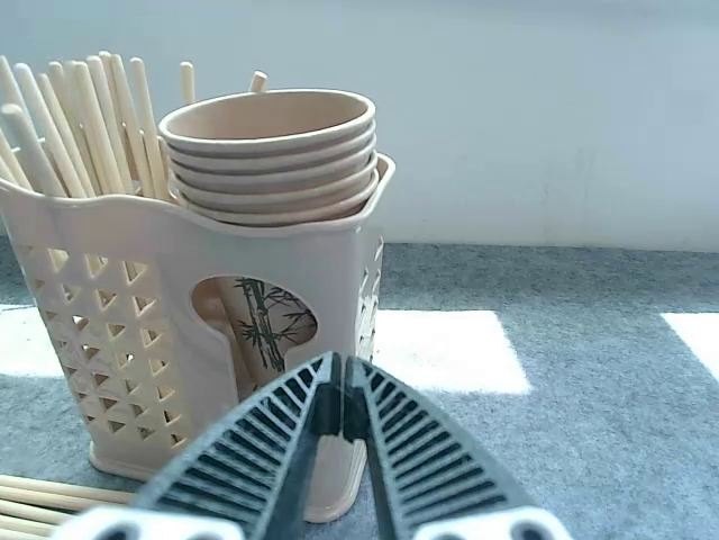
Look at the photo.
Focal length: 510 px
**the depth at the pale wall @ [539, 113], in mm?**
438

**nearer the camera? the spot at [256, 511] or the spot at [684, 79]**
spot at [256, 511]

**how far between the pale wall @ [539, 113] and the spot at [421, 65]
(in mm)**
112

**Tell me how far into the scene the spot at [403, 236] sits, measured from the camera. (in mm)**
497

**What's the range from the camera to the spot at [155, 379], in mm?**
217

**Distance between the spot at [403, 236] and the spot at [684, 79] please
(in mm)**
275

